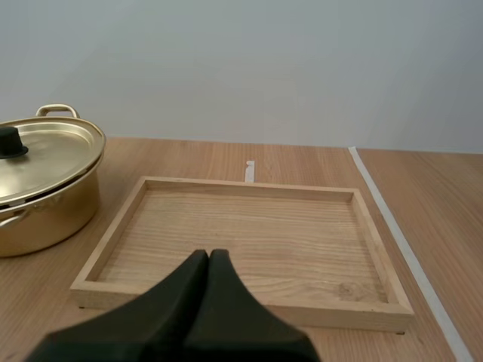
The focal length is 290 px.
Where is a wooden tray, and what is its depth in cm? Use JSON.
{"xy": [249, 227], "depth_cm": 30.7}
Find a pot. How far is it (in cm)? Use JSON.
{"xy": [45, 193], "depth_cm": 24.6}
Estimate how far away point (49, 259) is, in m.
0.274
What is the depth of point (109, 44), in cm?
40.6
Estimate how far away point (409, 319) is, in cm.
21.7
